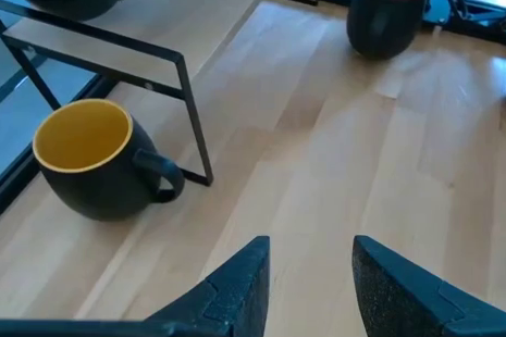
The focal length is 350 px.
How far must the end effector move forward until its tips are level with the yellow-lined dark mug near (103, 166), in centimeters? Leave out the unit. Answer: 19
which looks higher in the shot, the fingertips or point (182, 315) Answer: the fingertips
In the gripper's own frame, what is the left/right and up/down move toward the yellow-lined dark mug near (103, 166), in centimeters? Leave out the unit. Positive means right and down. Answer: [-16, 3]
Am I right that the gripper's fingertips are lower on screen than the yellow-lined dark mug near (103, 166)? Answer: yes
